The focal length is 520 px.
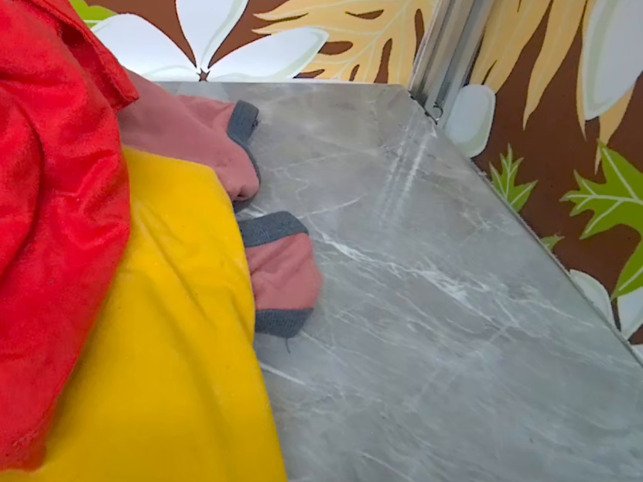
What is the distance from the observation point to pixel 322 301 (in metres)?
0.285

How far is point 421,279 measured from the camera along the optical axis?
12.48 inches

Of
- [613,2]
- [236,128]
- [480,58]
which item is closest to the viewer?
[236,128]

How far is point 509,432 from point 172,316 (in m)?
0.156

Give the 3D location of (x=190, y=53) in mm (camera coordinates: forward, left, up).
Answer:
(460, 121, 161)

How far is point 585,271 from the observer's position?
1.405ft

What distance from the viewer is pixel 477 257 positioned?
34.5cm

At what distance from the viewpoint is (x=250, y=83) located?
453 millimetres

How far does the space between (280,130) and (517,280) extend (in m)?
0.183

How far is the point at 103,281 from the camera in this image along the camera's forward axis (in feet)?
0.584

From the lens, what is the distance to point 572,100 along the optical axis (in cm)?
43.0

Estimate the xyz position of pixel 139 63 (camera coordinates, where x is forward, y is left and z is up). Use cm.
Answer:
(44.6, 16.6, 15.3)

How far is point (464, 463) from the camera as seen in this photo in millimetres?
240

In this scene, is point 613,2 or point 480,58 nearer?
point 613,2

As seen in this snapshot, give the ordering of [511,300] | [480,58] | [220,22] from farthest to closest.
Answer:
[480,58]
[220,22]
[511,300]

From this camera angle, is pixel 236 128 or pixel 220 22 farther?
pixel 220 22

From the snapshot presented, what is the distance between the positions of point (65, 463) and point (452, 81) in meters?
0.479

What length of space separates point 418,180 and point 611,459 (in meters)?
0.189

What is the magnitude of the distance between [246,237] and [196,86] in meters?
0.225

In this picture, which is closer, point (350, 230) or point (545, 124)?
point (350, 230)

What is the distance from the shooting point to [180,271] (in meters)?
0.214

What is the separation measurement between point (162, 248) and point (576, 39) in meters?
0.347

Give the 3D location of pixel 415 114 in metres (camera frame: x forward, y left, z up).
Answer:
(0.467, -0.071, 0.099)
